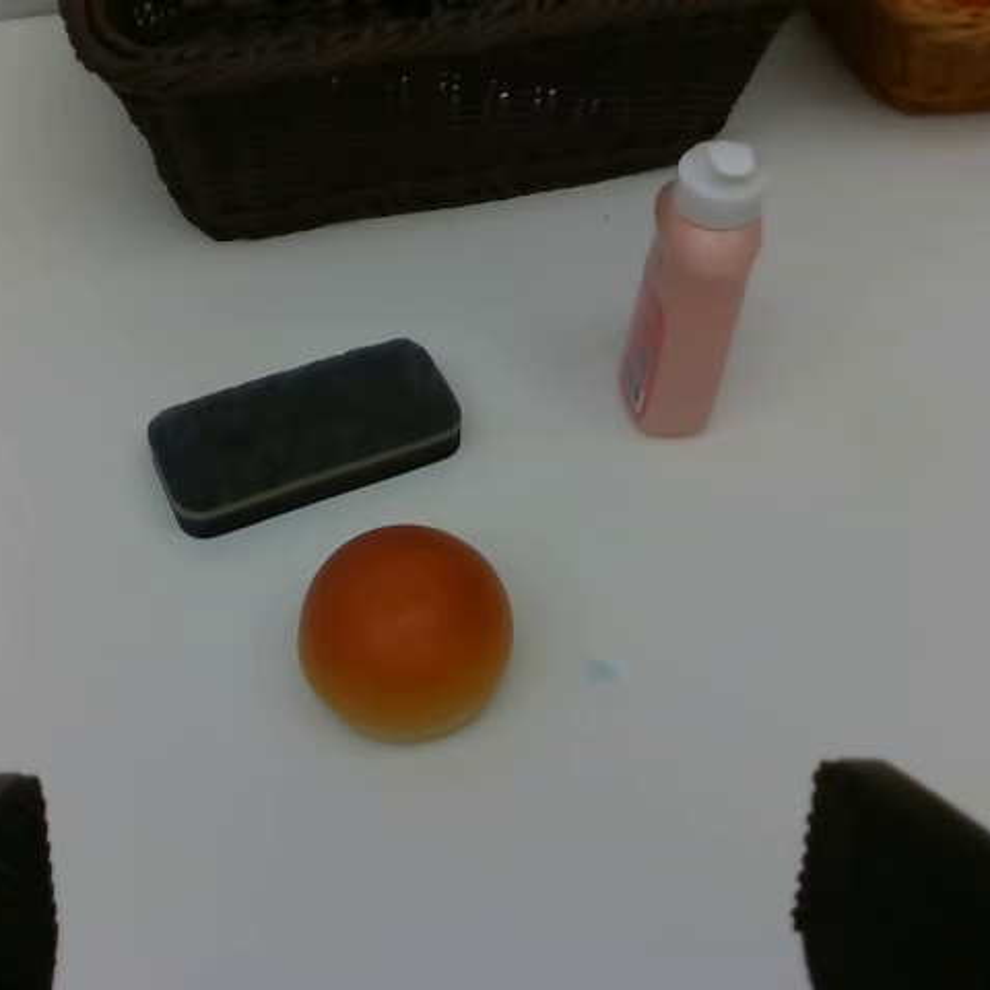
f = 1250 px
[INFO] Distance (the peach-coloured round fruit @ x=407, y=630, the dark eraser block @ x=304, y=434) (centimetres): 10.9
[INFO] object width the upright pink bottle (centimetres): 3.6
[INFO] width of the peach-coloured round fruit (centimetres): 6.8
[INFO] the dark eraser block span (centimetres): 11.3
